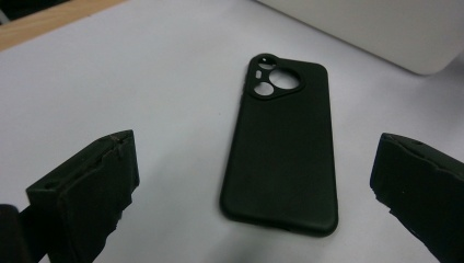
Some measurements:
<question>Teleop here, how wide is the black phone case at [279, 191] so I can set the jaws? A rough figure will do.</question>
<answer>8 cm</answer>
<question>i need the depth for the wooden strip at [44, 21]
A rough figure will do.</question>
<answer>32 cm</answer>
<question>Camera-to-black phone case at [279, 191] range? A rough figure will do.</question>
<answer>16 cm</answer>
